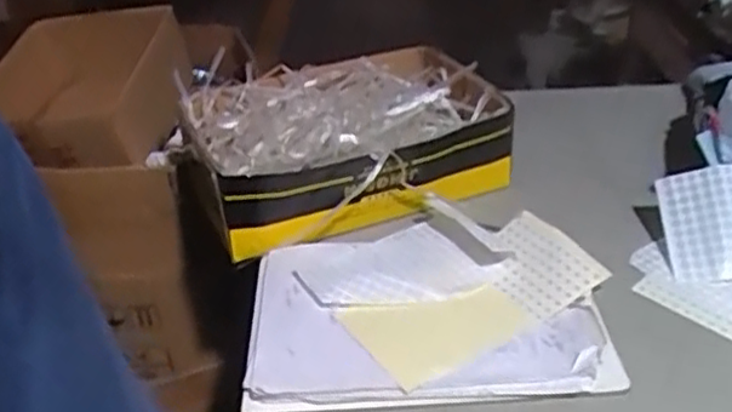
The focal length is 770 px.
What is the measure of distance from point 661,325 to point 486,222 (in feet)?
0.681

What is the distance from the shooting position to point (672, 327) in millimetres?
712

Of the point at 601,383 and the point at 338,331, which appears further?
the point at 338,331

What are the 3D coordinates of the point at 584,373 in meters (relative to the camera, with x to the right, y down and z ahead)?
(0.181, 0.139, 0.638)

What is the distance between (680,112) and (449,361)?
0.540 metres

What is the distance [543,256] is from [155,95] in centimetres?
74.4

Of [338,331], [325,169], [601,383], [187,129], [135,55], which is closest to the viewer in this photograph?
[601,383]

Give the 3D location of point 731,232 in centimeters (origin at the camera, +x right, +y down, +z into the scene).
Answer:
(38.3, 2.7, 81.0)

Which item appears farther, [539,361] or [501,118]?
[501,118]

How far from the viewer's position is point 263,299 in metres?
0.758

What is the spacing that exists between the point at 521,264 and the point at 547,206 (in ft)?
1.213

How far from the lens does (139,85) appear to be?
4.120 feet

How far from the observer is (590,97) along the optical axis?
1022mm

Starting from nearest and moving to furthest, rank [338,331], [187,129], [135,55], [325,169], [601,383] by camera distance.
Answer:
[601,383], [338,331], [325,169], [187,129], [135,55]

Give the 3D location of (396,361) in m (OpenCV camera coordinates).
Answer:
(0.027, 0.136, 0.675)

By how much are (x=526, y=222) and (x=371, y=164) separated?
6.72 inches

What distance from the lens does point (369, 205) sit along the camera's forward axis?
859mm

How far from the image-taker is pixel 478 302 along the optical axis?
724 millimetres

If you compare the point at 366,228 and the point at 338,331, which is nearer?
the point at 338,331

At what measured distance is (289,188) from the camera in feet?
2.543

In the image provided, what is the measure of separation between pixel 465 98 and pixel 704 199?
30.1cm

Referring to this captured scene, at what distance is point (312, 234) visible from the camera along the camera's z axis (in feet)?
2.742

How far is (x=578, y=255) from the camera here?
743mm
